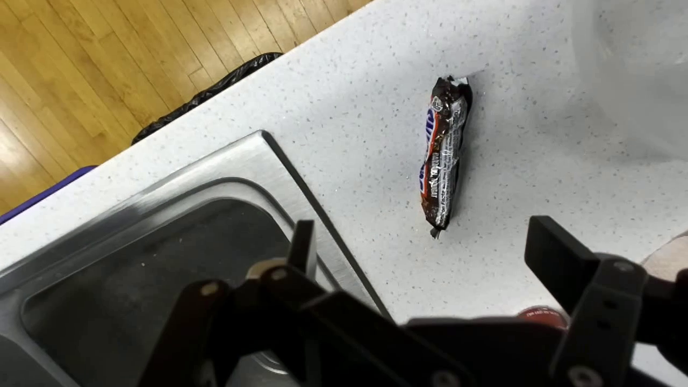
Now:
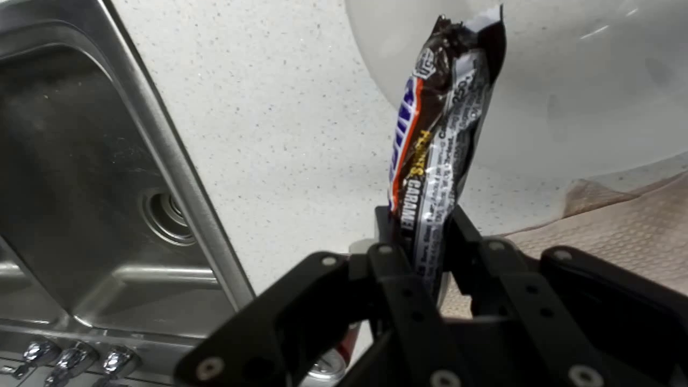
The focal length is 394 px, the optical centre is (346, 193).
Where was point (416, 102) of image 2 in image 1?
moved
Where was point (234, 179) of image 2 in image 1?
[404, 282]
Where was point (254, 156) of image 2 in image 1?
[423, 253]
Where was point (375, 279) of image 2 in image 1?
on the gripper
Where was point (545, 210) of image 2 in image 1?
out of view
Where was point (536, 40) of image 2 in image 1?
[674, 79]
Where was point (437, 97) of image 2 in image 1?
moved
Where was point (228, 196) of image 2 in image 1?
[398, 301]
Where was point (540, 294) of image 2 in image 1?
on the gripper
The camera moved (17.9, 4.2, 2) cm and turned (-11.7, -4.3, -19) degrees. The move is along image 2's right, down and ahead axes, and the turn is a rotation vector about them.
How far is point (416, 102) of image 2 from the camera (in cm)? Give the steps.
In image 1: it moved, so can't triangulate
Depth by eye ≈ 13.6 cm
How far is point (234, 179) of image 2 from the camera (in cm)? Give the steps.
In image 1: (404, 282)
Lens distortion: small
With the camera's turn undone = (404, 282) rotated by (11.7, 4.3, 19) degrees = (413, 220)
Shift in x = 413 - 234 = 179 px
Pixels from centre = 413 - 346 = 67 px
Depth = (focal length × move right - pixels from centre × move ahead) / shift = (394 × 17.9 - 67 × 2) / 179 = (7052.6 - 134) / 179 = 6918.6 / 179 = 38.7 cm
